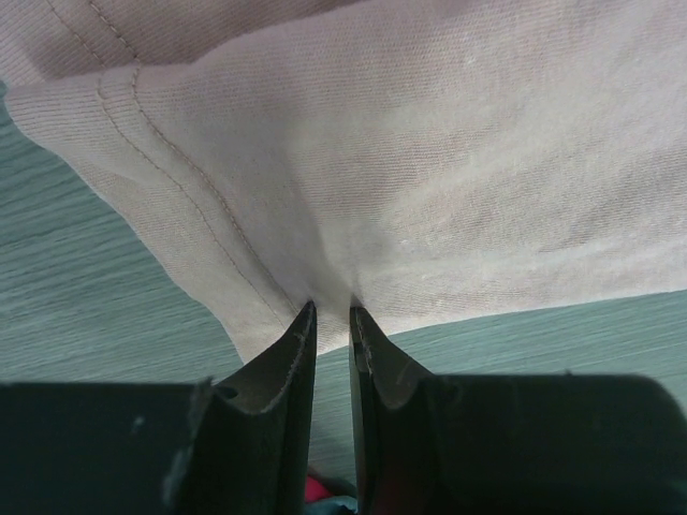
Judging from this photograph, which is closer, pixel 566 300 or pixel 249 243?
pixel 249 243

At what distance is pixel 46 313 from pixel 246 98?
112 millimetres

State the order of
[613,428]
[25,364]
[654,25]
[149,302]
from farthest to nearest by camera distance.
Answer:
[25,364] > [149,302] > [654,25] > [613,428]

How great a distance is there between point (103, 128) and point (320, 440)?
0.204 m

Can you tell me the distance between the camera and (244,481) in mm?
48

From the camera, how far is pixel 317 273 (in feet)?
0.447

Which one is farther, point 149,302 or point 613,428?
point 149,302

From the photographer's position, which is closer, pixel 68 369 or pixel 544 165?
pixel 544 165

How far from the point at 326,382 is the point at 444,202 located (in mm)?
110

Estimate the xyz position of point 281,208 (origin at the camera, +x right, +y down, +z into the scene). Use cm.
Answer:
(-1.7, -1.4, 11.5)

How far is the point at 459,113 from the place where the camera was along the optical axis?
99mm

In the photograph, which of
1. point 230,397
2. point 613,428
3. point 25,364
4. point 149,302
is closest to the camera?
point 613,428

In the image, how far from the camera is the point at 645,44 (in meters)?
0.093

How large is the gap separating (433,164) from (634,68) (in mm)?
51

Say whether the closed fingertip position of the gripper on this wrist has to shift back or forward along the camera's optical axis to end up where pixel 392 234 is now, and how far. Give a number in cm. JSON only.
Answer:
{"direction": "back", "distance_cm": 2.4}

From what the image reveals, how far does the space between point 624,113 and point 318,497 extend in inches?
10.91

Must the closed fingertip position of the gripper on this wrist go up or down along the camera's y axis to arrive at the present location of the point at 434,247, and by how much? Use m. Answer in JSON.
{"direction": "up", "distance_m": 0.022}

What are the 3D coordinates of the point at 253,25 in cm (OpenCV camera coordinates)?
(-1.8, -4.8, 8.5)

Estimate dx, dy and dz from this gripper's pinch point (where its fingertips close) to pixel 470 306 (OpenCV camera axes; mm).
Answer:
(50, -1, 7)

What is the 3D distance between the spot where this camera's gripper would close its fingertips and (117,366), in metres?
0.096

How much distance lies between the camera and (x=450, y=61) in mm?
89

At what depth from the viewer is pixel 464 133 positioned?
103 mm

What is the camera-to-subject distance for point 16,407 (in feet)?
0.106

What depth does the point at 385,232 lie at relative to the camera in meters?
0.124

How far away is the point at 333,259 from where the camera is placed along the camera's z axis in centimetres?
13.1

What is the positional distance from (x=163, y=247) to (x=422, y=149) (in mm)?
78

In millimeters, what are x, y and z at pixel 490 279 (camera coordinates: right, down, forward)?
(51, 7, 147)
